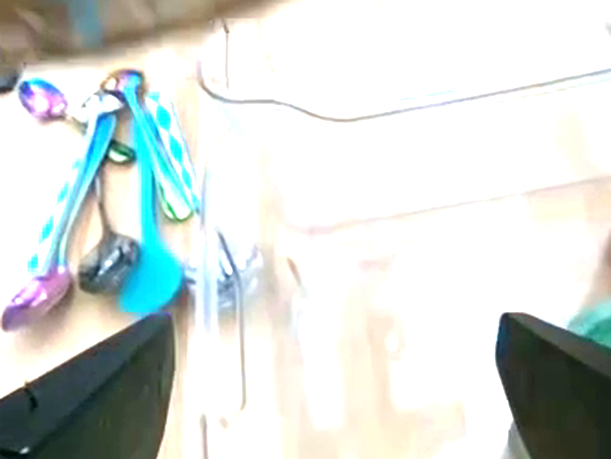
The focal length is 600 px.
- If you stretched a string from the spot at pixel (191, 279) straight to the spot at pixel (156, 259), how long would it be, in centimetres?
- 2.5 cm
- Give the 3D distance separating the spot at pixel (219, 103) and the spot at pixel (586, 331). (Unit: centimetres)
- 30.8 cm
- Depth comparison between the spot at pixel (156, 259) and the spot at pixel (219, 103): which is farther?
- the spot at pixel (219, 103)
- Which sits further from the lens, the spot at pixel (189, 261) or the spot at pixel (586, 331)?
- the spot at pixel (189, 261)
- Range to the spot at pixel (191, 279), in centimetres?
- 32.7 cm
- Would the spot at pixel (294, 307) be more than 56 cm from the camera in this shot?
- nope
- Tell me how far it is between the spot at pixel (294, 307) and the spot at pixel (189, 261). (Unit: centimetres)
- 7.2 cm
